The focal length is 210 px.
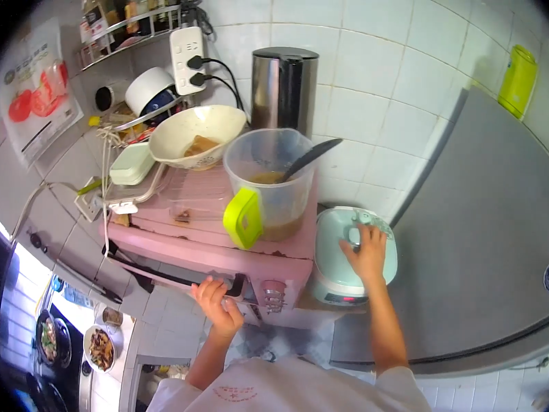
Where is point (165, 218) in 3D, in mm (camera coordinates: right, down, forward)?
(-230, 25, 403)

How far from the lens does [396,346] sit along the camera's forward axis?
0.313m

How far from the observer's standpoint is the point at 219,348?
343 mm

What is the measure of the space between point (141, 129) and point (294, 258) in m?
0.483

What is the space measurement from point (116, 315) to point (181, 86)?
791 millimetres

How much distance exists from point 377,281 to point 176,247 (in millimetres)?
427

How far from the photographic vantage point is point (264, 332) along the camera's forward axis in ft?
3.913

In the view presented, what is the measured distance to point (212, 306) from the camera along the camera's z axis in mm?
325

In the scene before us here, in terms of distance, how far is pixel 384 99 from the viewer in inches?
17.09

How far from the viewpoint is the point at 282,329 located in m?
1.211

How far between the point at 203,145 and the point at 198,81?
16.2cm

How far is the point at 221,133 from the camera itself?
43.3cm

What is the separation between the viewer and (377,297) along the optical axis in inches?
14.93

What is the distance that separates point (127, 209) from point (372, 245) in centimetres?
52.4

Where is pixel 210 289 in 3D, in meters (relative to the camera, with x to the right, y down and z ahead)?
(-0.112, 0.143, 0.336)

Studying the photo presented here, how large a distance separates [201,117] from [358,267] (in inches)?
18.89

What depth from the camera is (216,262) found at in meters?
0.371

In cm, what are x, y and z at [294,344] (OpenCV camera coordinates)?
(11.8, 90.2, 115.7)
